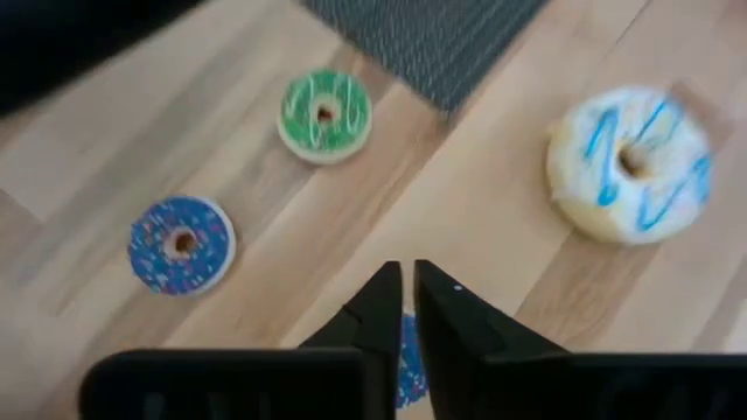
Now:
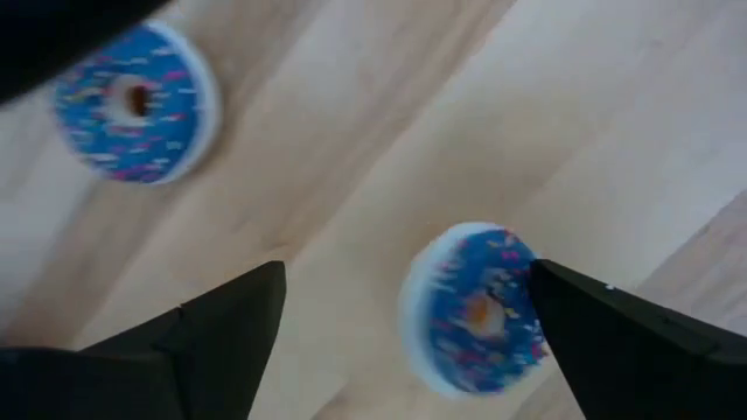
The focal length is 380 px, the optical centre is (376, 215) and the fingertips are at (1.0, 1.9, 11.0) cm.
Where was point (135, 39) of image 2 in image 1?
[191, 206]
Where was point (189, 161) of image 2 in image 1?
[213, 280]
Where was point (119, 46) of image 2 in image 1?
[181, 210]
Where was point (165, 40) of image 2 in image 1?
[210, 207]
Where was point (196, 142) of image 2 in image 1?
[221, 268]
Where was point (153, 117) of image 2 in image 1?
[197, 252]
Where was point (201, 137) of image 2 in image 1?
[224, 264]
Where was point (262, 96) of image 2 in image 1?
[258, 241]
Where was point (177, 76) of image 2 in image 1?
[217, 227]
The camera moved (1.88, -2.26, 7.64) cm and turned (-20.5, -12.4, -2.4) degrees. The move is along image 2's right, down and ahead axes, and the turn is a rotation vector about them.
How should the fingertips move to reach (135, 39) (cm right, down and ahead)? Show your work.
Same point in image 1: (191, 206)
Lens distortion: small
With the camera's turn undone = (191, 206) rotated by (20.5, 12.4, 2.4) degrees = (279, 62)
Parallax in x = 279 − 135 = 144 px
Pixels from centre = 279 − 376 = -97 px
Depth = (focal length × move right − pixels from centre × move ahead) ÷ parallax = (380 × 1.88 − (-97) × 7.64) ÷ 144 = (714.4 − (-741.08)) ÷ 144 = 1455.48 ÷ 144 = 10.1 cm
Right of the camera ≈ -6.5 cm
Down from the camera ≈ -4.8 cm
Offset = (right, down, depth) − fingertips = (-6.5, -4.8, 10.1) − (1.0, 1.9, 11.0) = (-7.5, -6.7, -0.9) cm
Between the fingers? no
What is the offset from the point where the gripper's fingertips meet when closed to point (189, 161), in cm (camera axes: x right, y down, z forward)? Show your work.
Same point in image 1: (213, 280)
Lens distortion: small
With the camera's turn undone = (213, 280) rotated by (20.5, 12.4, 2.4) degrees = (304, 137)
Parallax in x = 304 − 189 = 115 px
Pixels from centre = 304 − 376 = -72 px
Depth = (focal length × move right − pixels from centre × move ahead) ÷ parallax = (380 × 1.88 − (-72) × 7.64) ÷ 115 = (714.4 − (-550.08)) ÷ 115 = 1264.48 ÷ 115 = 11.0 cm
Right of the camera = (x − centre x) × depth ÷ focal length = (189 − 376) × 11.0 ÷ 380 = -5.4 cm
Down from the camera = (y − centre y) × depth ÷ focal length = (161 − 215) × 11.0 ÷ 380 = -1.6 cm
Offset = (right, down, depth) − fingertips = (-5.4, -1.6, 11.0) − (1.0, 1.9, 11.0) = (-6.4, -3.5, 0.0) cm
Between the fingers? no
